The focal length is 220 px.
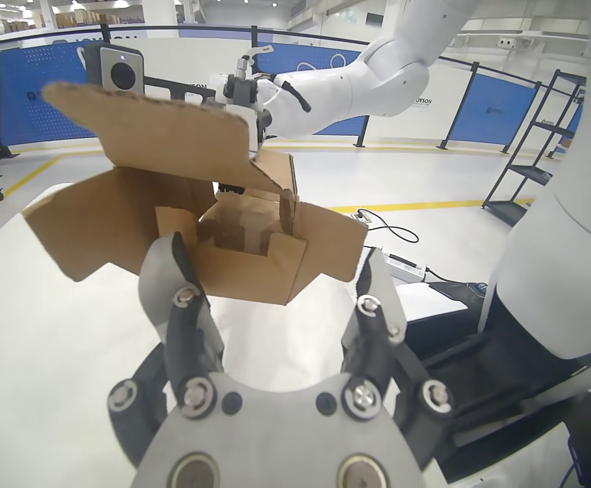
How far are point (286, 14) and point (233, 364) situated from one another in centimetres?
635.0

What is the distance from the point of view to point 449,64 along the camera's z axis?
3076 mm

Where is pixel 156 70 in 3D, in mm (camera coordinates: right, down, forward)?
(-1289, -1819, 2136)

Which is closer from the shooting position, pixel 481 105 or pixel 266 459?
pixel 266 459

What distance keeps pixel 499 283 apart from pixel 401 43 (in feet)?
1.420

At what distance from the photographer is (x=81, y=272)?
8.5 centimetres

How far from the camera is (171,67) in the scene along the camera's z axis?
2147 millimetres

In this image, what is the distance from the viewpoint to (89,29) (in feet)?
6.067

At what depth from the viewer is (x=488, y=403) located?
18.40 inches

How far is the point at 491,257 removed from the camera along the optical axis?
1390 millimetres

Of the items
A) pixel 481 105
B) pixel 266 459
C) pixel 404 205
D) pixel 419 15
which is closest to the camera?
pixel 266 459

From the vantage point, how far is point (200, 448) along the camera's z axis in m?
0.049

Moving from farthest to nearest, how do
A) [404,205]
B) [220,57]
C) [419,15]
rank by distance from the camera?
1. [220,57]
2. [404,205]
3. [419,15]

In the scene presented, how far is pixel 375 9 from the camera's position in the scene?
3.878 m

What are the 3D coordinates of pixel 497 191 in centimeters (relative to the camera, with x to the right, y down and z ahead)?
(213.3, -56.7, 206.9)

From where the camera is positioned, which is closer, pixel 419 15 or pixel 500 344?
pixel 419 15

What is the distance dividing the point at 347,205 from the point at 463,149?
3.058 metres

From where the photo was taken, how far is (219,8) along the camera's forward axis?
156.32 inches

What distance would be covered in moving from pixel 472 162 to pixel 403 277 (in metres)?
2.913

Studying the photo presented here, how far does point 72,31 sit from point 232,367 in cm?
339.7

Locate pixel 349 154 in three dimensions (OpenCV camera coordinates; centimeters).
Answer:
(86.4, -120.7, 283.0)

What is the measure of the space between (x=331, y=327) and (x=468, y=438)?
0.574m
